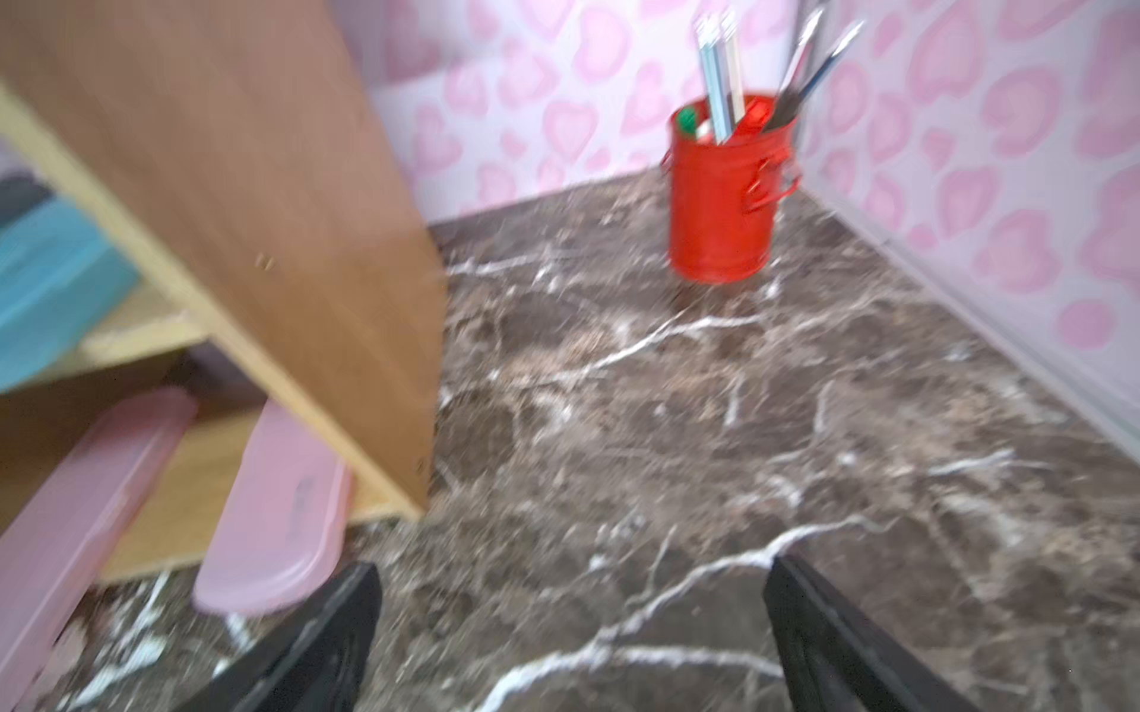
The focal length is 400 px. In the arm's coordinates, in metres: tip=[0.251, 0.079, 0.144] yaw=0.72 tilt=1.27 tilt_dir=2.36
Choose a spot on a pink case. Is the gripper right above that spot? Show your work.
Pink case: at (279, 535)
Going straight down, the gripper lands at: (623, 691)
Gap right in the image ≈ -0.191 m
Gap up in the image ≈ 0.065 m
Image right, in the arm's axes = (cos(yaw), sin(yaw)) = (cos(0.72), sin(0.72)) = (0.752, 0.659)
Image up, in the arm's axes = (-sin(yaw), cos(yaw)) = (-0.659, 0.752)
Move = gap right * image right + gap up * image up = -0.191 * (0.752, 0.659) + 0.065 * (-0.659, 0.752) = (-0.186, -0.077) m
Target = tip + move = (0.251, 0.079) + (-0.186, -0.077) = (0.065, 0.002) m
Length of the move = sqrt((-0.186)^2 + (-0.077)^2) = 0.201 m
Lined up (within 0.02 m)? 0.201 >= 0.02, so no
